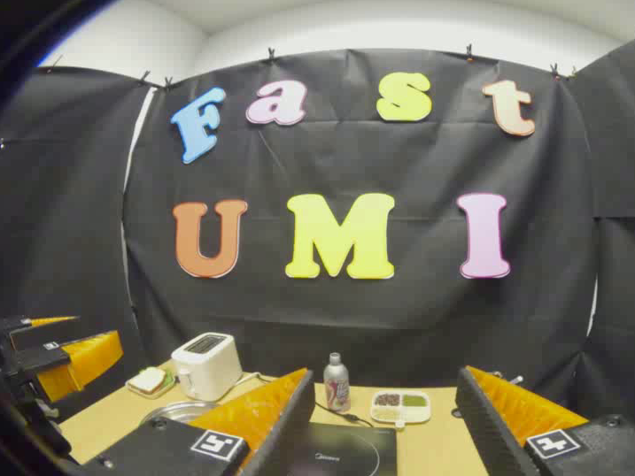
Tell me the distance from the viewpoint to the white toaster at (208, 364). 26.9 inches
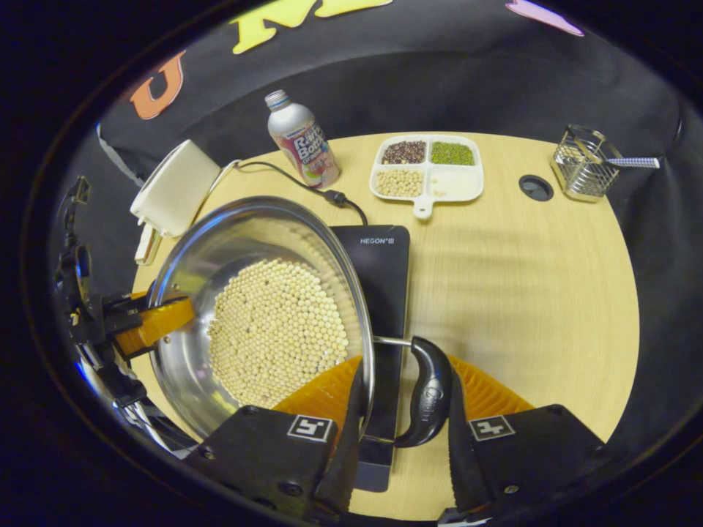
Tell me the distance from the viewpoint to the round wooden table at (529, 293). 7.8 inches
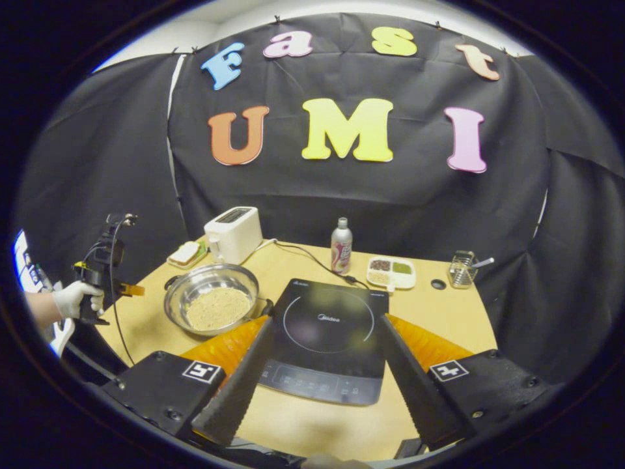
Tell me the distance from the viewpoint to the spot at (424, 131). 24.3 inches
